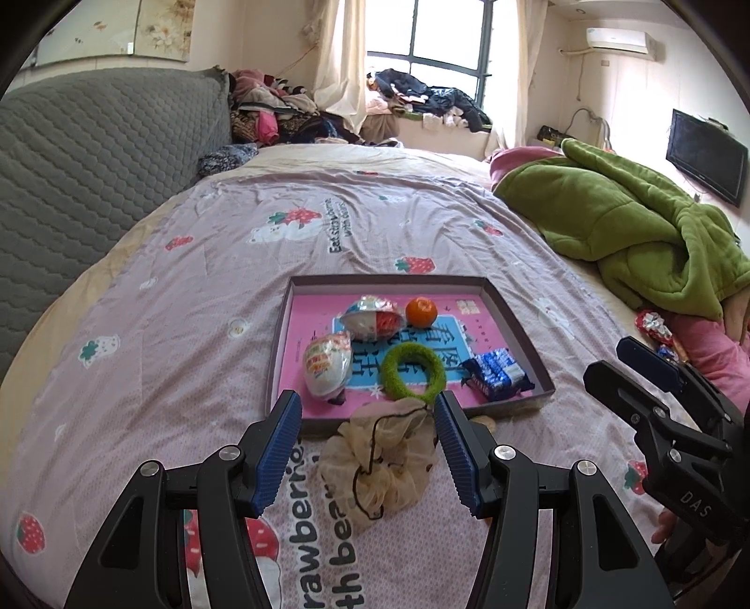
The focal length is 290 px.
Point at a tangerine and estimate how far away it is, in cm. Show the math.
Position in the image: (421, 312)
Edges: (421, 296), (421, 328)
Size in pixels = 328 - 296 = 32 px
Physical size ~ 4.0 cm
Depth = focal length * physical size / size in pixels = 290 * 4.0 / 32 = 36.2 cm
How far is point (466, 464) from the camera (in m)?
0.074
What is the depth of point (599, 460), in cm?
21.7
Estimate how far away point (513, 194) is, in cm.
73.0
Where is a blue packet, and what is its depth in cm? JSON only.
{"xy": [495, 375], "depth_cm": 28.3}
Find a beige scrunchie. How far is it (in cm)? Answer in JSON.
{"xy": [382, 462], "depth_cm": 20.3}
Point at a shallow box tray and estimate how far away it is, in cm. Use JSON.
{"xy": [516, 323], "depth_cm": 35.1}
